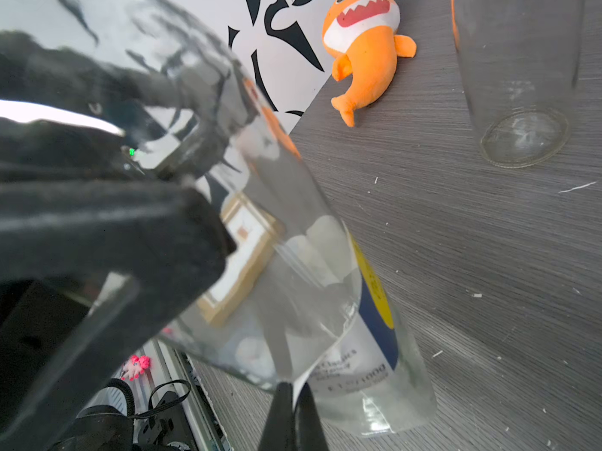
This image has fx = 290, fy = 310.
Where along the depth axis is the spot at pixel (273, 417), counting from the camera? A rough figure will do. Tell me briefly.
Roughly 75 mm from the viewpoint.
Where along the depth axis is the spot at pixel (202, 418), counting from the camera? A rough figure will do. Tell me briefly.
Roughly 342 mm from the viewpoint.
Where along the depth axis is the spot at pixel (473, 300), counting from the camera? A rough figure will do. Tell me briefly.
Roughly 242 mm from the viewpoint.
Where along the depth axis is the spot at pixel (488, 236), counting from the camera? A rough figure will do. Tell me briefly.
Roughly 262 mm from the viewpoint.
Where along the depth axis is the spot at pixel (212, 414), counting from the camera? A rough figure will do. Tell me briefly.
Roughly 344 mm from the viewpoint.
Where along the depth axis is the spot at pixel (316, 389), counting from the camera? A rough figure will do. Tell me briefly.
Roughly 103 mm from the viewpoint.
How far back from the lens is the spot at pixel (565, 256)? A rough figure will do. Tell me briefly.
Somewhere near 223 mm.
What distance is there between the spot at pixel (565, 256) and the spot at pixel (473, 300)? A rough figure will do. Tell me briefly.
Around 71 mm.
